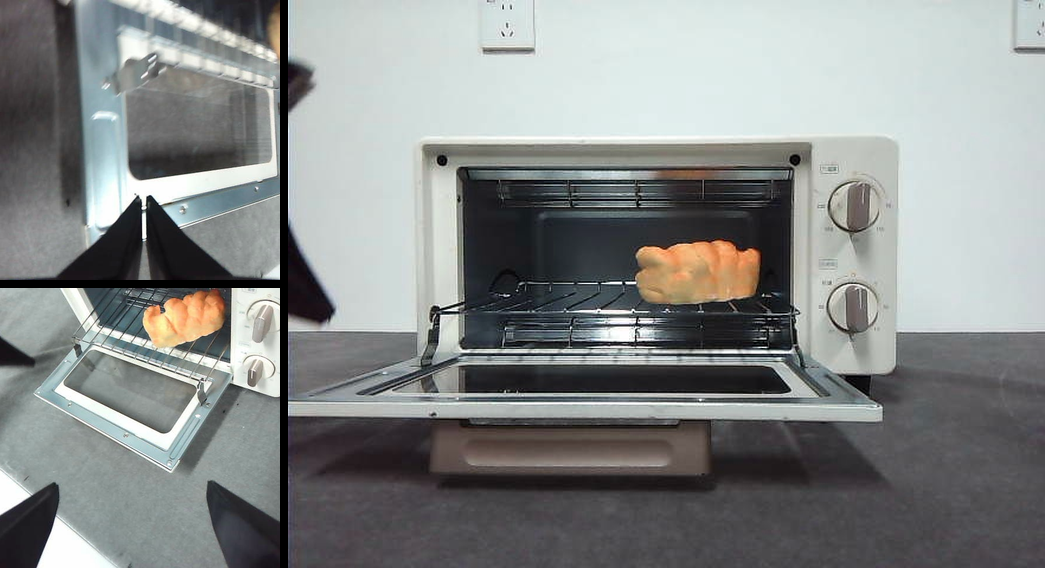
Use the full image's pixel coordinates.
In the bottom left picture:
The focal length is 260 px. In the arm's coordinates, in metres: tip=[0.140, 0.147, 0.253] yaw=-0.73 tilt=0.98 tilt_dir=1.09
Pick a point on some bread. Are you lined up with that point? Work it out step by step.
Bread: pixel (185, 317)
Going straight down, the gripper lands at: (199, 554)
Error right in the picture ≈ 0.033 m, after correcting for the viewing angle (in raw pixels, the point is left of the landing spot)
Error up in the picture ≈ 0.257 m
Picture right, in the arm's axes = (cos(yaw), sin(yaw)) = (cos(-0.73), sin(-0.73)) = (0.745, -0.667)
Picture up, in the arm's axes = (-sin(yaw), cos(yaw)) = (0.667, 0.745)
Move = error right · picture right + error up · picture up = 0.033 · (0.745, -0.667) + 0.257 · (0.667, 0.745) = (0.196, 0.169) m
Target = tip + move = (0.140, 0.147) + (0.196, 0.169) = (0.336, 0.316) m
Length of the move = √(0.196² + 0.169²) = 0.259 m
Lined up (within 0.02 m)? 0.259 ≥ 0.02, so no
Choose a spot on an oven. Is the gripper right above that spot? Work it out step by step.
Oven: pixel (268, 340)
Going straight down, the gripper lands at: (199, 554)
Error right in the picture ≈ 0.112 m
Error up in the picture ≈ 0.187 m
Picture right, in the arm's axes = (cos(yaw), sin(yaw)) = (cos(-0.73), sin(-0.73)) = (0.745, -0.667)
Picture up, in the arm's axes = (-sin(yaw), cos(yaw)) = (0.667, 0.745)
Move = error right · picture right + error up · picture up = 0.112 · (0.745, -0.667) + 0.187 · (0.667, 0.745) = (0.208, 0.065) m
Target = tip + move = (0.140, 0.147) + (0.208, 0.065) = (0.348, 0.212) m
Length of the move = √(0.208² + 0.065²) = 0.218 m
Lined up (within 0.02 m)? 0.218 ≥ 0.02, so no
